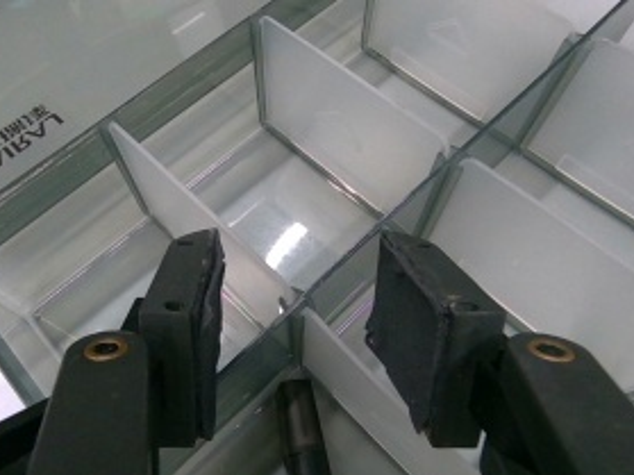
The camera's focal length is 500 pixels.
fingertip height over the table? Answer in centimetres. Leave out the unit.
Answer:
2.8
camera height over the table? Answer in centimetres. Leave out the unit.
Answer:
13.0
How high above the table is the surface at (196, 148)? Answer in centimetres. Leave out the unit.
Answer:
0.0
